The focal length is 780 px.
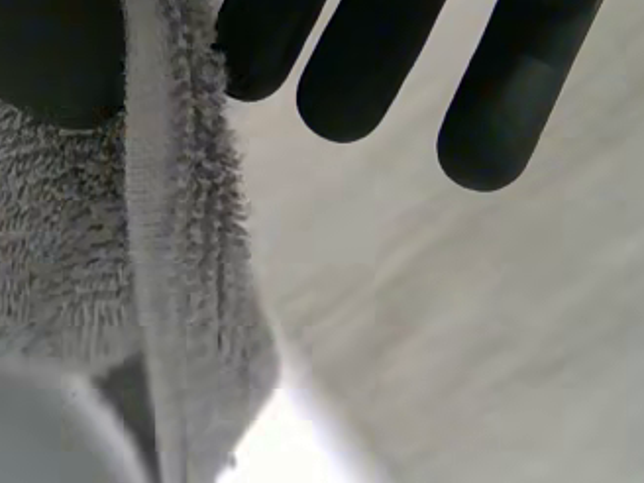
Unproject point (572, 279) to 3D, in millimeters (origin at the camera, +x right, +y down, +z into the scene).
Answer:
(173, 25, 565)

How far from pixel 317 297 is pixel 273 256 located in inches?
2.04

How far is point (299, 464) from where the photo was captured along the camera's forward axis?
61.7 cm

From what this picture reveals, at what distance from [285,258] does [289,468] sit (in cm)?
16.4

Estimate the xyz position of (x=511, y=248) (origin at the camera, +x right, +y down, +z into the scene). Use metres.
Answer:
(0.136, 0.004, 0.582)

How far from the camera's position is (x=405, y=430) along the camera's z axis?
0.599 m

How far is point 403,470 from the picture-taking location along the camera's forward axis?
0.596 meters

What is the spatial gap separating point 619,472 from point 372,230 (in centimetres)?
23.5

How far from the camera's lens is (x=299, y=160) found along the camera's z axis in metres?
0.650

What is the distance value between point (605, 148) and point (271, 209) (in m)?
0.262

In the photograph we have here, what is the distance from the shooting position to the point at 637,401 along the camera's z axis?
54.4cm

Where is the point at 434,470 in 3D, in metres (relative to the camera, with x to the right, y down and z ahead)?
(0.080, 0.164, 0.588)

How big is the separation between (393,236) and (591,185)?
14.8cm

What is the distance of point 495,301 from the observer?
1.916 feet

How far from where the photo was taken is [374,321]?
617 mm

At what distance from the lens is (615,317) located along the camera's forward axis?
553mm

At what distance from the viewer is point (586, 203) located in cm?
56.4
